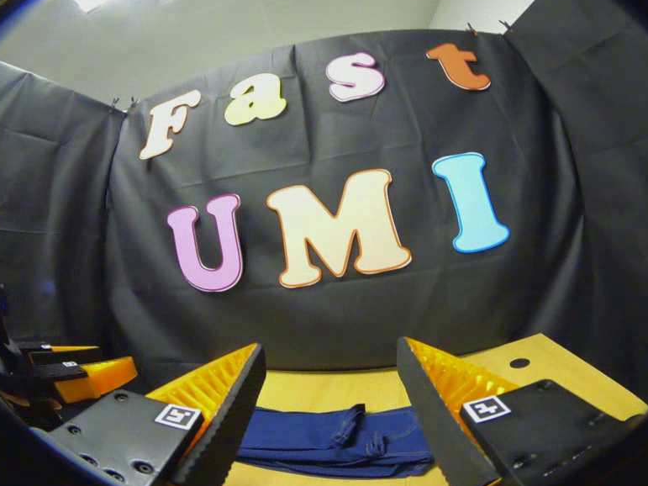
range to pixel [516, 265]: 62.5 centimeters.
3D dist pixel [516, 265] to pixel [408, 228]: 35.2 centimeters.
distance from camera to pixel [302, 340]: 75.8 centimeters.
estimated depth of pixel [363, 160]: 72.6 centimeters.
pixel [290, 156] observed depth: 75.7 centimeters.
depth gap pixel [154, 120] vs pixel [505, 119]: 22.2 centimeters.
pixel [408, 228] camera distance: 69.7 centimeters.
